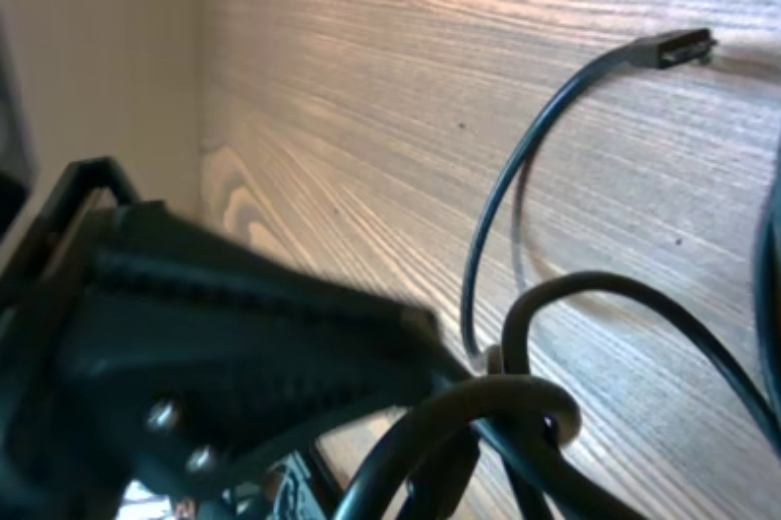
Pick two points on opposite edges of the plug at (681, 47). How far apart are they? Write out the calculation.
Actual size: about 2.5 cm
Endpoints: (633, 56), (714, 42)
Size in the image = sqrt((714 - 633)^2 + (56 - 42)^2) = 82 px
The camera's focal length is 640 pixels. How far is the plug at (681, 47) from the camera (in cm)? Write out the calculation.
Distance from the camera = focal length * actual size / size in the image = 640 * 2.5 / 82 = 19.5 cm
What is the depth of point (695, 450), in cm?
21.7
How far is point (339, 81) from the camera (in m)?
0.424
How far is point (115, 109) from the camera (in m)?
0.726
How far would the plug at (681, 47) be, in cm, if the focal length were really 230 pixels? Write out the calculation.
Distance from the camera = focal length * actual size / size in the image = 230 * 2.5 / 82 = 7.0 cm
